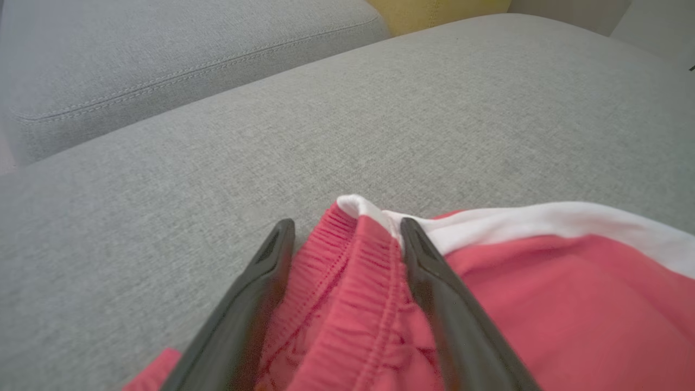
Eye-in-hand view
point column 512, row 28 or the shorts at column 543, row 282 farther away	point column 512, row 28
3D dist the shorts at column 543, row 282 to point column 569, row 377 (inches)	1
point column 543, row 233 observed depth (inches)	4
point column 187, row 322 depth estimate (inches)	4
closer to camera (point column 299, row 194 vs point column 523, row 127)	point column 299, row 194
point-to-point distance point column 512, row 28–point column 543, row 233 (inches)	13
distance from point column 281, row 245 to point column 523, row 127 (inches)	7
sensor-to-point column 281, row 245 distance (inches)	4
